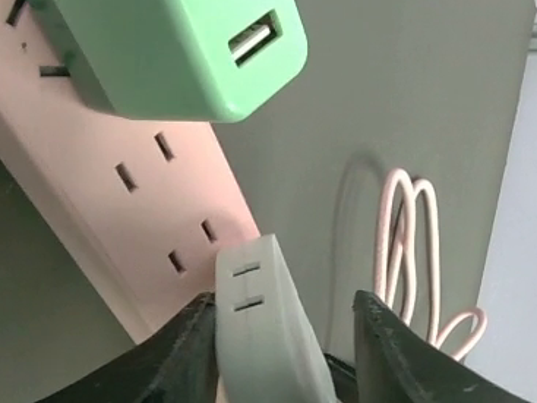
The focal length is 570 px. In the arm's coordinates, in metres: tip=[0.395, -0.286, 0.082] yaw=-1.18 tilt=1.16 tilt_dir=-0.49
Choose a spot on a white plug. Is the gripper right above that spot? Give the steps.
White plug: at (269, 358)
Going straight down, the gripper lands at: (209, 288)
Error right in the image ≈ -0.022 m, ignoring height (the point only appears right of the landing spot because of the viewpoint)
Error up in the image ≈ -0.003 m
Image right, in the arm's axes = (cos(yaw), sin(yaw)) = (cos(-1.18), sin(-1.18)) = (0.381, -0.925)
Image up, in the arm's axes = (-sin(yaw), cos(yaw)) = (0.925, 0.381)
Move = error right · image right + error up · image up = -0.022 · (0.381, -0.925) + (-0.003) · (0.925, 0.381) = (-0.011, 0.019) m
New position = tip + move = (0.395, -0.286) + (-0.011, 0.019) = (0.384, -0.267) m
Length of the move = √((-0.011)² + 0.019²) = 0.022 m
Lined up (within 0.02 m)? 0.022 ≥ 0.02, so no
